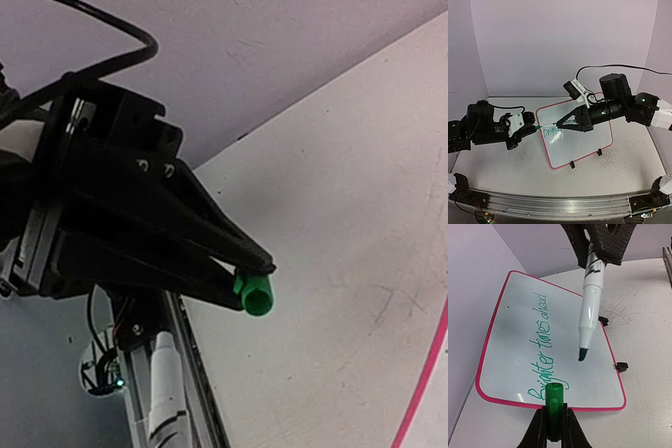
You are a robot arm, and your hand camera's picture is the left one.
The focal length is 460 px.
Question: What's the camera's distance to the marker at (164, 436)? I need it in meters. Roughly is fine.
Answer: The marker at (164, 436) sits about 0.10 m away.

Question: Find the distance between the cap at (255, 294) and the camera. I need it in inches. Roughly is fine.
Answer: The depth is 6 in.

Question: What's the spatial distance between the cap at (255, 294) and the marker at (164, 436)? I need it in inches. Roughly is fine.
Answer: Roughly 3 in.

